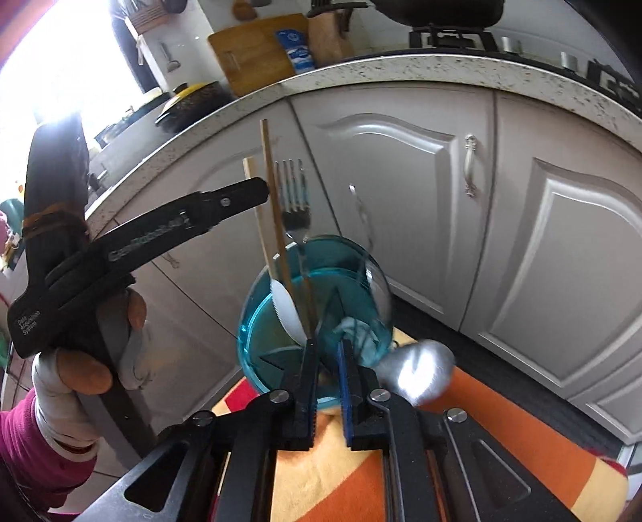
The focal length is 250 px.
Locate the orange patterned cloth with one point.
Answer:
[528,428]

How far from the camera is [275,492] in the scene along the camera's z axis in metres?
0.19

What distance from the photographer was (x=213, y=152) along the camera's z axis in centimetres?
42.0

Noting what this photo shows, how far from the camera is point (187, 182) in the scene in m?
0.42

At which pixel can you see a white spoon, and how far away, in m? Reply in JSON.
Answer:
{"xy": [287, 313], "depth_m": 0.162}

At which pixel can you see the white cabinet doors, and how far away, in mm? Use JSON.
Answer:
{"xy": [401, 181], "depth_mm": 440}

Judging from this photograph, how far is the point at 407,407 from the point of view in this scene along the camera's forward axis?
67 millimetres

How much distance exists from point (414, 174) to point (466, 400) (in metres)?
0.38

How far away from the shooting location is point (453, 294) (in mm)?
571

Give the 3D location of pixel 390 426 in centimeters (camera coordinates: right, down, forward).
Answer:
(1.9, 4.0, 6.1)

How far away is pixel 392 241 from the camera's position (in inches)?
24.29

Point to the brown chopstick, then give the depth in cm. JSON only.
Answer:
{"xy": [279, 226], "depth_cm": 18.0}

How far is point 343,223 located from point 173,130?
0.66 meters

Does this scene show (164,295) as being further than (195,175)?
Yes

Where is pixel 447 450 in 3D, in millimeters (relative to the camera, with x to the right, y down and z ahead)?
(35, 47, 52)

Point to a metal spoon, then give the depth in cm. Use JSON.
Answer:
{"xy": [417, 372], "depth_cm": 10.4}

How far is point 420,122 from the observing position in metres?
0.31

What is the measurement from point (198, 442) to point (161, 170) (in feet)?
1.55

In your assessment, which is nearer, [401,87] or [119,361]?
[119,361]

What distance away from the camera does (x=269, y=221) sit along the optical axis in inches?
7.23

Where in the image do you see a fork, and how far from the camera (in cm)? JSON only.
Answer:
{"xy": [295, 197], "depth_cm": 17.5}

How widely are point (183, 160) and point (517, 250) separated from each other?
0.64 m

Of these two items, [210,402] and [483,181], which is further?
[210,402]
